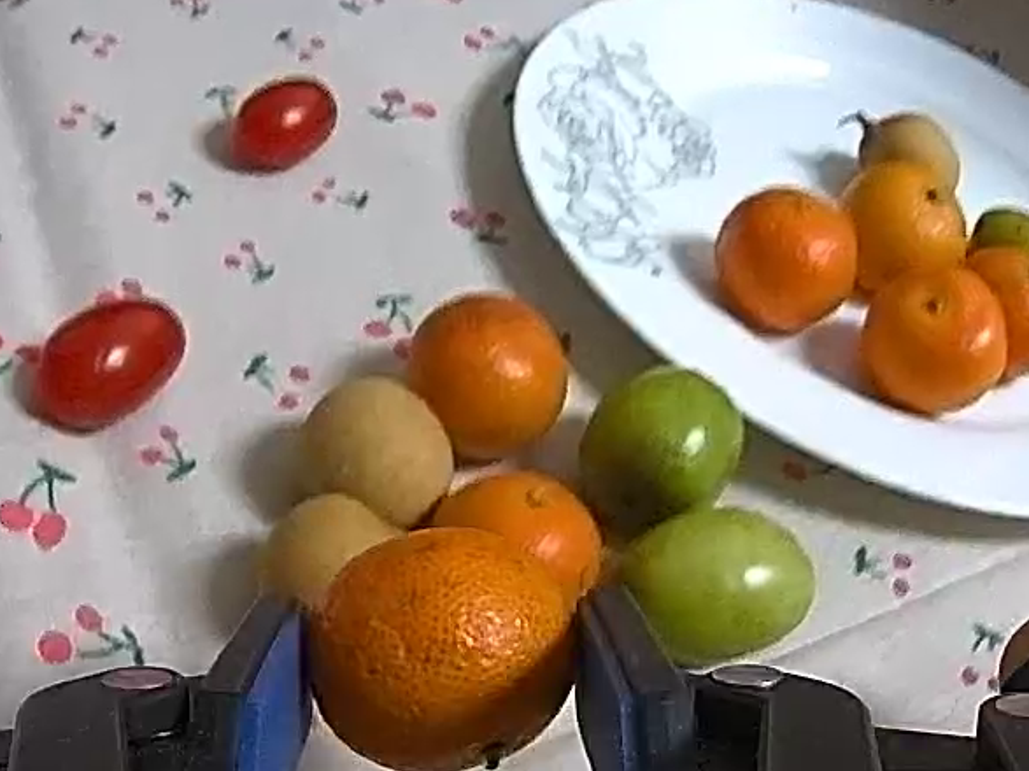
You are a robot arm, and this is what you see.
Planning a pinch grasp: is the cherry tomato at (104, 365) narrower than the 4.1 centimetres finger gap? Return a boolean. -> true
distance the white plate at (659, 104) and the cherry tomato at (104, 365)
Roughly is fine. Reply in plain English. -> The direct distance between the white plate at (659, 104) and the cherry tomato at (104, 365) works out to 18 centimetres.
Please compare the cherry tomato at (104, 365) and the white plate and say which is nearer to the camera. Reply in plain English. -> In the depth comparison of the cherry tomato at (104, 365) and the white plate, the closer one is the cherry tomato.
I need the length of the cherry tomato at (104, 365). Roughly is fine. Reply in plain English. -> End to end, the cherry tomato at (104, 365) spans about 3 centimetres.
